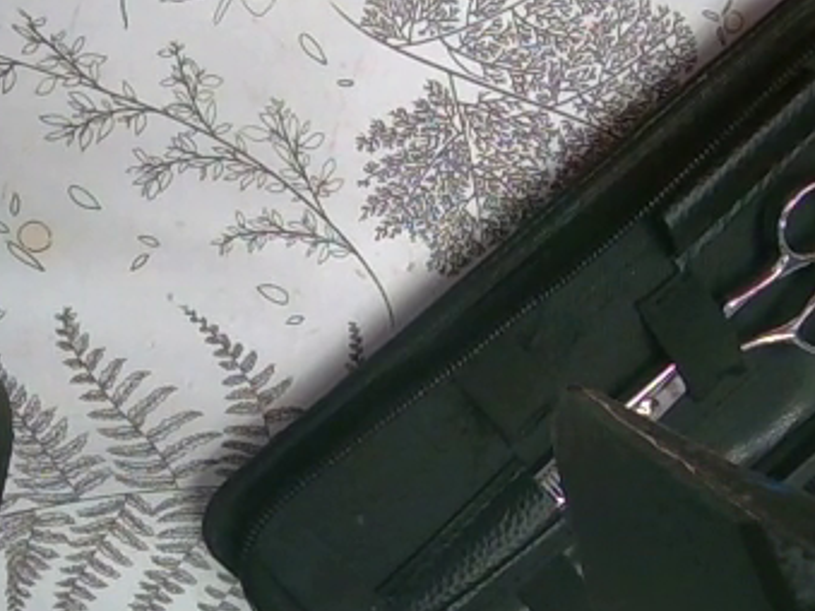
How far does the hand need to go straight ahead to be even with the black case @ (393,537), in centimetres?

About 3.1 cm.

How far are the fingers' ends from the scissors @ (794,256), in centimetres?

About 17.2 cm.

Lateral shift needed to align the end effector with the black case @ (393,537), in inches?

1.1 in to the right.

